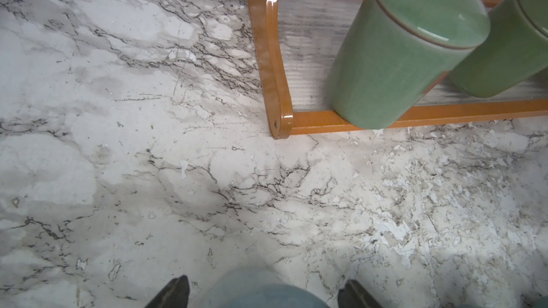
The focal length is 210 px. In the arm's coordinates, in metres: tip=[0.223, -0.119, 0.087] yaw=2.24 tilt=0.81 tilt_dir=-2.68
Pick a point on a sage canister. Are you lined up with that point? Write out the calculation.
Sage canister: pixel (420, 23)
Spot straight below the gripper: (240, 267)
Error right in the image ≈ 0.083 m
Error up in the image ≈ 0.126 m
Image right, in the arm's axes = (cos(yaw), sin(yaw)) = (cos(2.24), sin(2.24)) = (-0.620, 0.784)
Image up, in the arm's axes = (-sin(yaw), cos(yaw)) = (-0.784, -0.620)
Move = error right × image right + error up × image up = 0.083 × (-0.620, 0.784) + 0.126 × (-0.784, -0.620) = (-0.150, -0.013) m
New position = tip + move = (0.223, -0.119) + (-0.150, -0.013) = (0.073, -0.132) m
Distance to move = √((-0.150)² + (-0.013)²) = 0.151 m
Lined up (within 0.02 m)? 0.151 ≥ 0.02, so no
